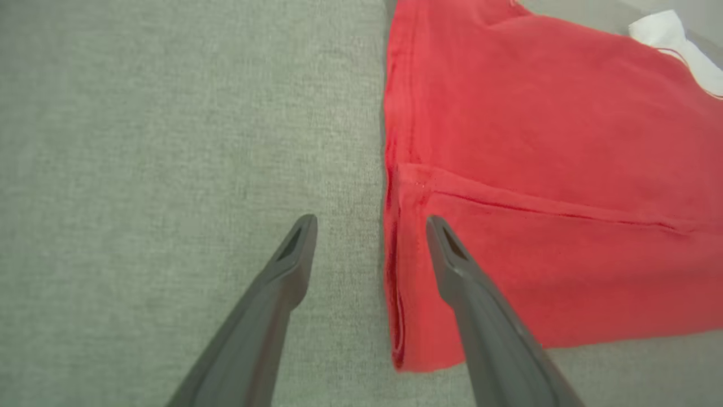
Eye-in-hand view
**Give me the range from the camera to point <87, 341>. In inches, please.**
3.9 inches

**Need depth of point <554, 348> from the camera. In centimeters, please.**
14.6 centimeters

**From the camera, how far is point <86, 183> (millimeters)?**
112 millimeters

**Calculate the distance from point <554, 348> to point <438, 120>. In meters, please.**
0.143 meters

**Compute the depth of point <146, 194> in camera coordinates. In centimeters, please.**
11.6 centimeters

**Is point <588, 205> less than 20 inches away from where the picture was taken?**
Yes

